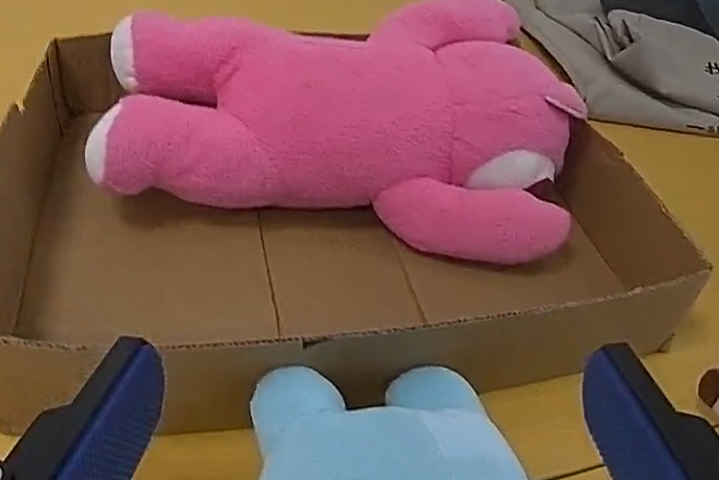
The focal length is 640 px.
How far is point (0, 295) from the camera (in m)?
0.321
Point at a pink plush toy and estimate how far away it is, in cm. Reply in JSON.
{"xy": [428, 123], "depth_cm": 44.9}
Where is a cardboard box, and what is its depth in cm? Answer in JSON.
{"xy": [75, 264], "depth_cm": 39.1}
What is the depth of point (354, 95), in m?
0.446
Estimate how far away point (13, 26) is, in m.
0.700
